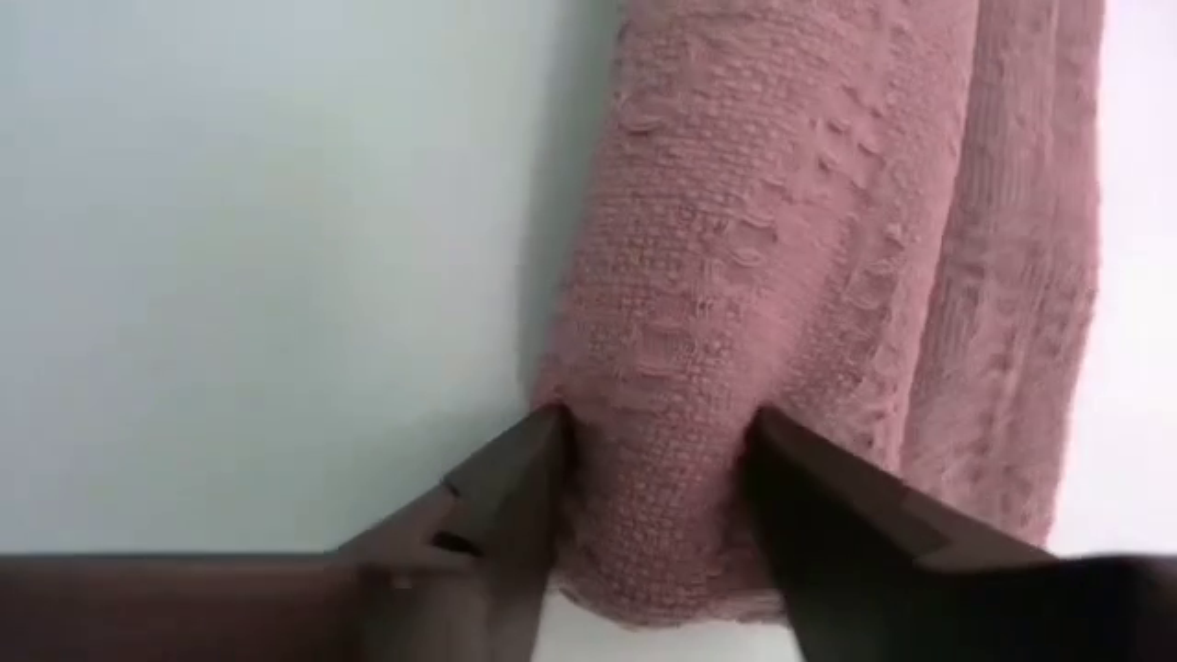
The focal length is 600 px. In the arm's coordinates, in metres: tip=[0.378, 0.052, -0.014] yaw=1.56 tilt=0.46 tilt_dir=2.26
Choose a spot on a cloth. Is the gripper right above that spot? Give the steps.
Cloth: at (835, 260)
Spot straight below the gripper: (649, 435)
Gap right in the picture ≈ 0.032 m
Gap up in the picture ≈ 0.032 m
Picture right, in the arm's axes = (cos(yaw), sin(yaw)) = (cos(1.56), sin(1.56)) = (0.011, 1.000)
Picture up, in the arm's axes = (-sin(yaw), cos(yaw)) = (-1.000, 0.011)
Move = gap right * picture right + gap up * picture up = 0.032 * (0.011, 1.000) + 0.032 * (-1.000, 0.011) = (-0.032, 0.032) m
Goal = tip + move = (0.378, 0.052) + (-0.032, 0.032) = (0.346, 0.084) m
Length of the move = sqrt((-0.032)^2 + 0.032^2) = 0.045 m
Lined up (within 0.02 m)? 0.045 >= 0.02, so no
